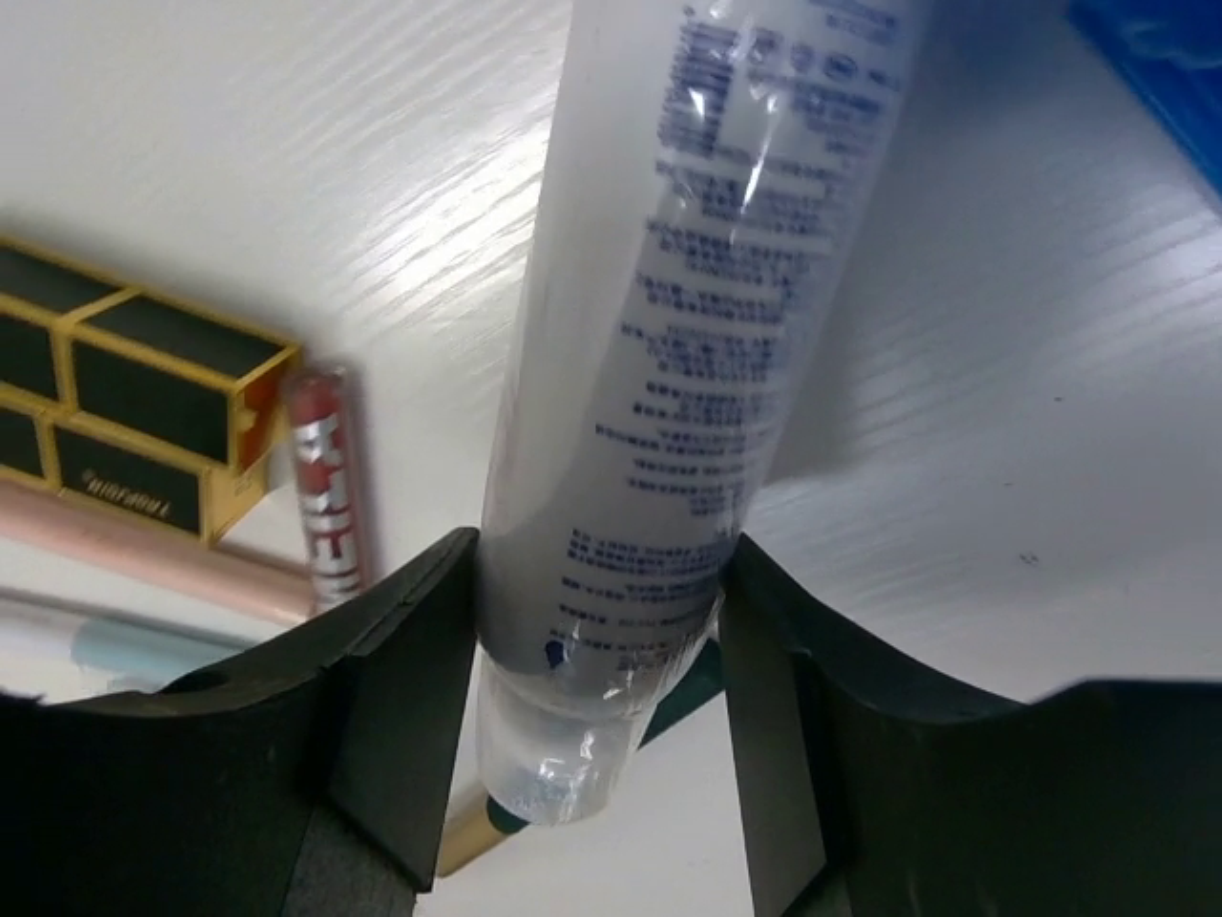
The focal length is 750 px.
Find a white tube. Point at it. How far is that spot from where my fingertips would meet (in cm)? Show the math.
Where the fingertips would meet: at (598, 549), depth ~ 14.9 cm
White tube: at (722, 125), depth ~ 8.6 cm
Forward = object depth - fingertip depth = 8.6 - 14.9 = -6.3 cm
Right of the fingertips ~ 1.7 cm
Down from the fingertips ~ -5.7 cm
Distance = sqrt(forward**2 + right**2 + down**2) = sqrt((-6.3)**2 + 1.7**2 + (-5.7)**2) = 8.7 cm
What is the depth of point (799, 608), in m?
0.102
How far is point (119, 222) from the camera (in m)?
0.153
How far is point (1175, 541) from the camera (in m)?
0.146
